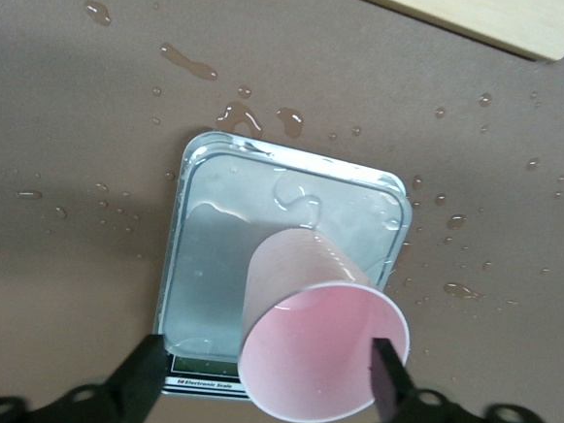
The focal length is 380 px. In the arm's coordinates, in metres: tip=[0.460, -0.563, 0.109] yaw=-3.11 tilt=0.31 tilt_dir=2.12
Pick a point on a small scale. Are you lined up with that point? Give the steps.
Small scale: pixel (220, 263)
Spot straight below the gripper: (251, 249)
Gap right in the picture ~ -0.021 m
Gap up in the picture ~ 0.011 m (as if seen from straight overhead; perspective puts the point's pixel below the landing spot)
Picture right, in the arm's axes = (cos(yaw), sin(yaw)) = (cos(-3.11), sin(-3.11)) = (-1.000, -0.032)
Picture up, in the arm's axes = (-sin(yaw), cos(yaw)) = (0.032, -1.000)
Move = gap right * picture right + gap up * picture up = -0.021 * (-1.000, -0.032) + 0.011 * (0.032, -1.000) = (0.021, -0.010) m
Goal = tip + move = (0.460, -0.563) + (0.021, -0.010) = (0.481, -0.573) m
Length of the move = sqrt(0.021**2 + (-0.010)**2) = 0.023 m
Lined up (within 0.02 m)? 0.023 >= 0.02, so no
